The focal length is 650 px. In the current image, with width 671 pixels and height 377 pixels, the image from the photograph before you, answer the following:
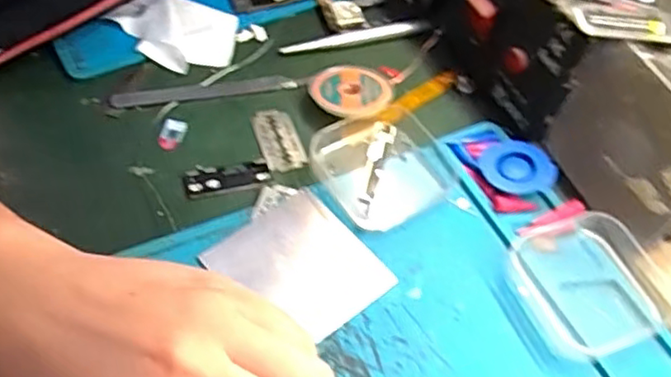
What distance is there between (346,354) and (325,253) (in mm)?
50

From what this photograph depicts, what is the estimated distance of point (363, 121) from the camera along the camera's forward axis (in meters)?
0.35

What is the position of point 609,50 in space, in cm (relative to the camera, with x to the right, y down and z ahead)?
(12.1, -6.1, 29.5)

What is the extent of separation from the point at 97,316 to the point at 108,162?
147 millimetres

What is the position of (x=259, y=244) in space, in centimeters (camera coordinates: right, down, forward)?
(-3.6, 2.7, 30.6)

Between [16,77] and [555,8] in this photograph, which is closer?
[555,8]

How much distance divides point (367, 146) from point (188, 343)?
18.3 cm

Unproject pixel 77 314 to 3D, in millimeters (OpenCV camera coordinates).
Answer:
(-82, 40, 201)

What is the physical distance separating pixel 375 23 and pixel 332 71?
0.179ft

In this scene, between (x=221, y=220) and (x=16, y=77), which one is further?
(x=16, y=77)

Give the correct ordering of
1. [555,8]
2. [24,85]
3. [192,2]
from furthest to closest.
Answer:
[192,2], [24,85], [555,8]

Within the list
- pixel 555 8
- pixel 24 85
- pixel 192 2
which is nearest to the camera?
pixel 555 8

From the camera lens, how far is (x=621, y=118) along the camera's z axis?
1.010ft

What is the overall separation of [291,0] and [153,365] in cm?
28.6

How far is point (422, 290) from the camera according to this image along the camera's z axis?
0.31 metres

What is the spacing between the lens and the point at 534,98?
343 mm

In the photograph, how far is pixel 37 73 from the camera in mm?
356

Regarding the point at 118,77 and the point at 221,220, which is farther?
the point at 118,77

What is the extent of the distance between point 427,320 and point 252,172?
0.381 ft

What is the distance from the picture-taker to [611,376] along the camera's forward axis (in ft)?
0.93

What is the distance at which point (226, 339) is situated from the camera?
202 millimetres

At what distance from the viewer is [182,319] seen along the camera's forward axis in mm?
201

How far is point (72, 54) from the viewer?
366 millimetres
